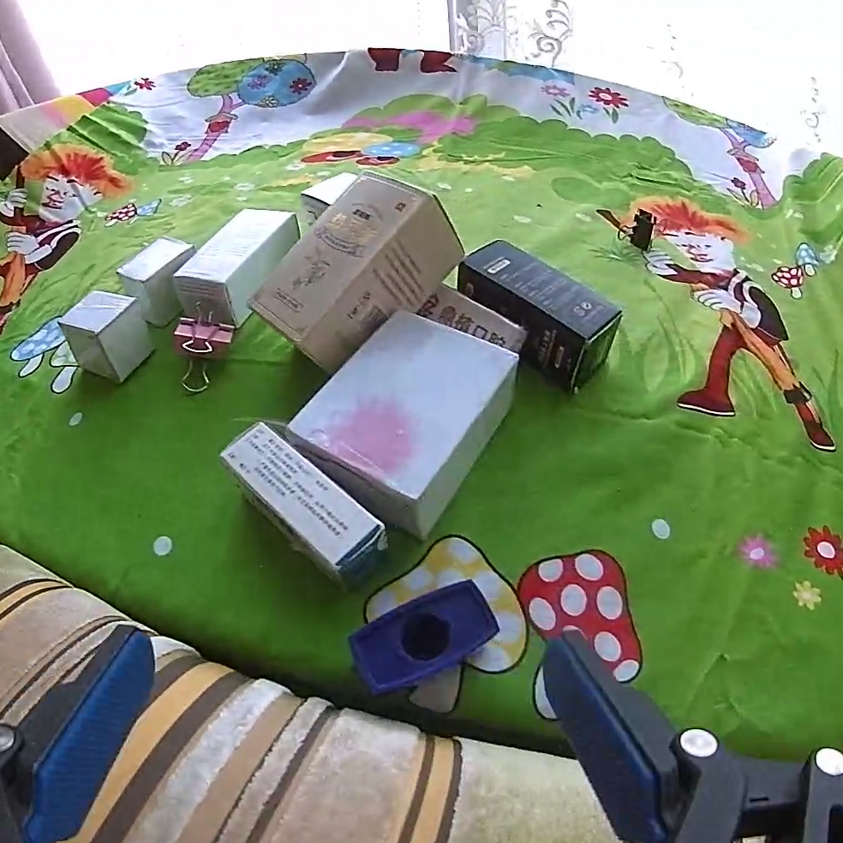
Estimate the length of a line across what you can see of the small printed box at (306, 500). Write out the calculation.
Actual size ~ 2.7 cm
Endpoints: (280, 530), (328, 477)
Size in the image = sqrt((328 - 280)**2 + (530 - 477)**2) = 72 px
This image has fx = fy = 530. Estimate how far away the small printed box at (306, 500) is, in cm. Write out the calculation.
Distance = focal length * actual size / size in the image = 530 * 2.7 / 72 = 19.9 cm
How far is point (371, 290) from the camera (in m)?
0.23
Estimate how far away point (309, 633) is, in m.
0.21
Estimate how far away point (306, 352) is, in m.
0.23
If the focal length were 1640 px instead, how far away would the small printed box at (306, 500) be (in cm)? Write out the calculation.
Distance = focal length * actual size / size in the image = 1640 * 2.7 / 72 = 61.5 cm
